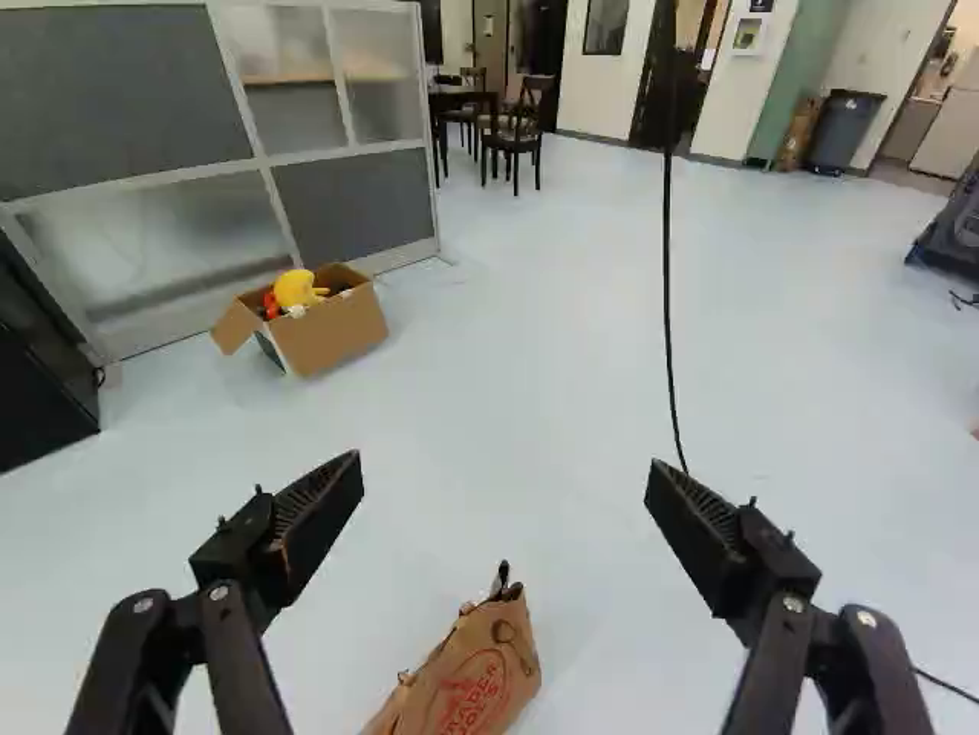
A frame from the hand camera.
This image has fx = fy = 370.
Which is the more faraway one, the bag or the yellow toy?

The yellow toy

